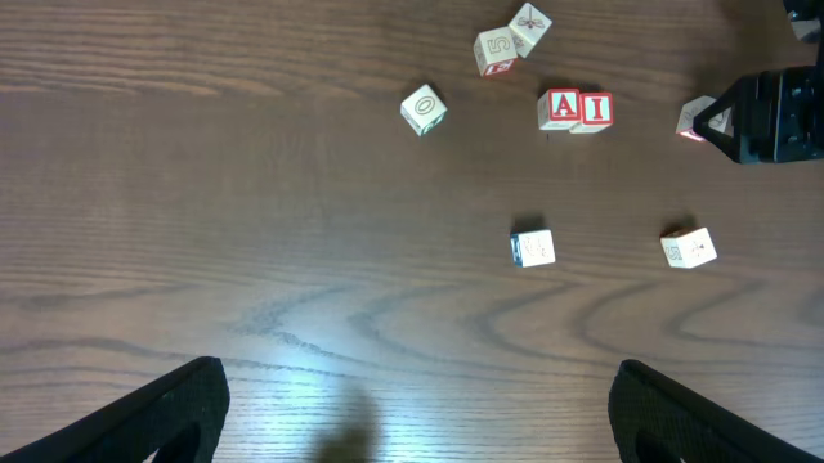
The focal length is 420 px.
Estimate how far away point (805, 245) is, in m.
0.421
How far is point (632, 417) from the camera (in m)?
0.086
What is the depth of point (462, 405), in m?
0.400
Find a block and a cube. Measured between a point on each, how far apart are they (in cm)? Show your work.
Block: pixel (421, 107), depth ≈ 37.4 cm
Cube: pixel (496, 55), depth ≈ 37.8 cm
Offset in the image plane ≈ 8.3 cm
Depth offset = 37.8 - 37.4 = 0.4 cm
Straight-line distance = √(offset in the image plane² + depth offset²) = √(8.3² + 0.4²) = 8.3 cm
